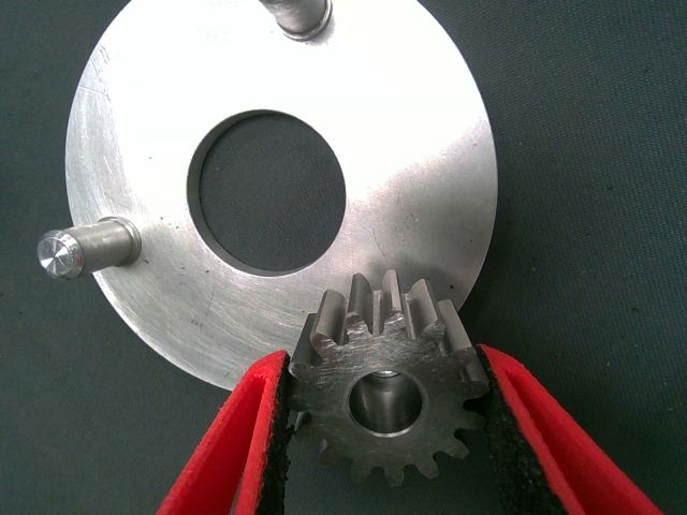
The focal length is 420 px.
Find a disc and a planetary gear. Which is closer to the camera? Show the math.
Disc: at (419, 161), depth ≈ 11.8 cm
Planetary gear: at (389, 398), depth ≈ 9.0 cm
Depths: 9.0 < 11.8
Closer: planetary gear
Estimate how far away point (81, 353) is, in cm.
15.8
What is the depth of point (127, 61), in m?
0.124
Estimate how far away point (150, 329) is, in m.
0.144
